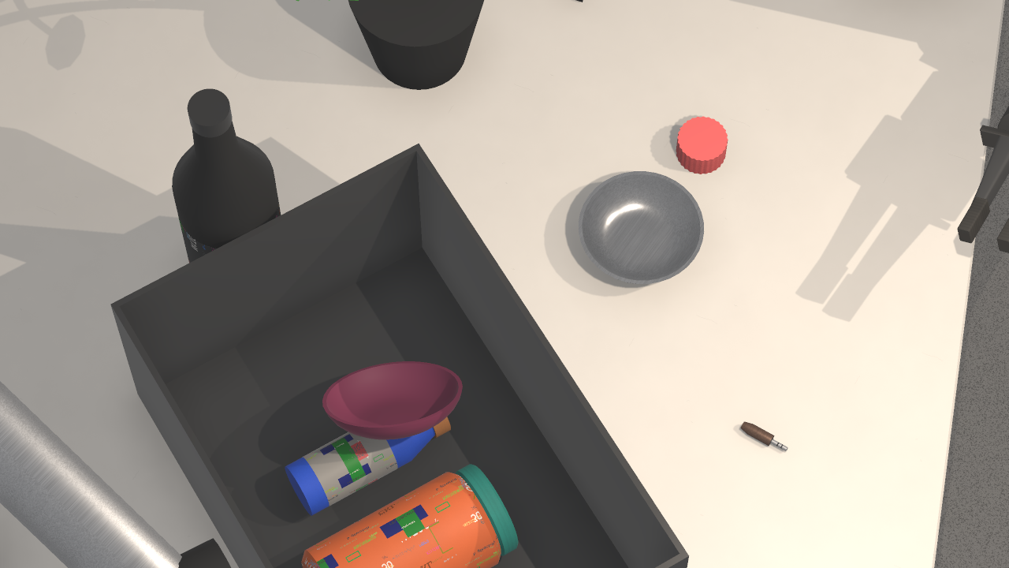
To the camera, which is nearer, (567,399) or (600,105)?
(567,399)

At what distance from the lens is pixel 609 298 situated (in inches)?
89.43

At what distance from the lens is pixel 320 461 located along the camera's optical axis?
7.100 feet

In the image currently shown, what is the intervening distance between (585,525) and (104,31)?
590 millimetres

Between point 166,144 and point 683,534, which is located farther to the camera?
point 166,144

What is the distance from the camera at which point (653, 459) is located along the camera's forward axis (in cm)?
221.4

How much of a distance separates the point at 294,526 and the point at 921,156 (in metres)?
0.595

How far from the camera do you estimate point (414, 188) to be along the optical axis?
218.7cm

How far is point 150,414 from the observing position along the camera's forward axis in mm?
2225

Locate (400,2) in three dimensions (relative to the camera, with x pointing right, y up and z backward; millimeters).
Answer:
(-83, 224, -2270)

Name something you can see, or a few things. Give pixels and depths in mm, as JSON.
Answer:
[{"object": "bottle", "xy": [352, 465], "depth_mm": 2165}, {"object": "cap", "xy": [701, 145], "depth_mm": 2303}]

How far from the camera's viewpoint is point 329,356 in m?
2.247

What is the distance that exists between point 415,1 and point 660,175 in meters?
0.240

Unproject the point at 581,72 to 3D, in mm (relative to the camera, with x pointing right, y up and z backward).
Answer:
(64, 174, -2358)

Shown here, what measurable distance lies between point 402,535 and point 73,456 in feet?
1.451

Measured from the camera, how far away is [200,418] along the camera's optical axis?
2225 millimetres

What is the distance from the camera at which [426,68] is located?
230.3cm
